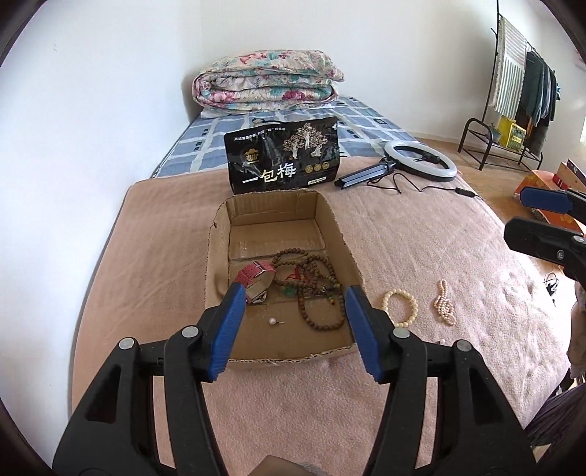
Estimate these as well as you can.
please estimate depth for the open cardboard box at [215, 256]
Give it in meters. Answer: 0.294 m, roughly.
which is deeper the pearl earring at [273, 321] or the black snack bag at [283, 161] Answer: The black snack bag, I'd say.
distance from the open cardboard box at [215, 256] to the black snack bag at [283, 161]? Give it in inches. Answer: Around 9.4 in, point to point.
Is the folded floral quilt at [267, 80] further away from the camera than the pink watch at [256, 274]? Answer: Yes.
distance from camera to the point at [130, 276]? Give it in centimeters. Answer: I'd say 30.7 cm.
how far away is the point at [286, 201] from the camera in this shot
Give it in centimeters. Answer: Depth: 38.2 cm.
